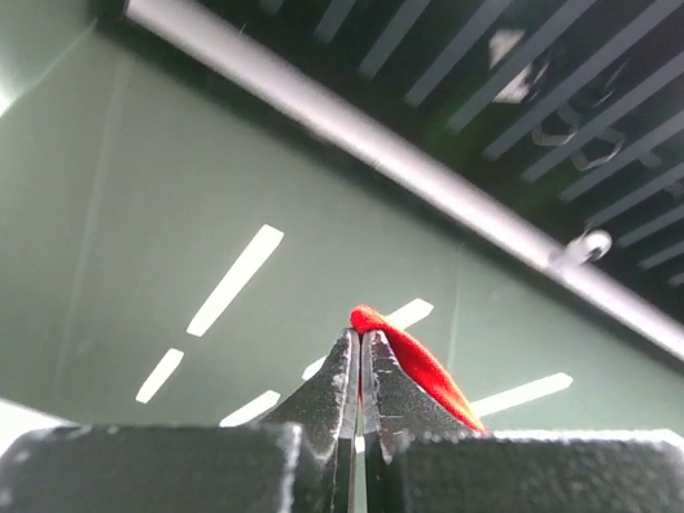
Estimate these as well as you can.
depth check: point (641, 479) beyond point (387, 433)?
nope
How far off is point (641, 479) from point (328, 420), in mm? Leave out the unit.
57
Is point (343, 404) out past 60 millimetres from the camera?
yep
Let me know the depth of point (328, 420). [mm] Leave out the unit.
83
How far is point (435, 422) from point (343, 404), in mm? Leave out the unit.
18
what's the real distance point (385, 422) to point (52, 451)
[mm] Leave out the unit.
55
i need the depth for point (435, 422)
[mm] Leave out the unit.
83
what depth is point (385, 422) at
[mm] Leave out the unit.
81
